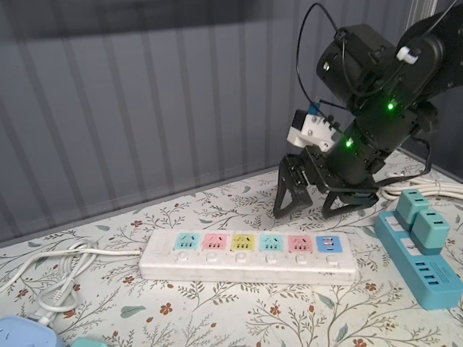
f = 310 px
Input: Suppose the blue power strip near 436,285 gets nudged to the right in the picture; would it end up more centred?
Output: no
Input: Which of the blue power strip near 436,285 or the white power strip near 247,257 would come nearer the other if slid leftward in the camera's view?
Output: the blue power strip
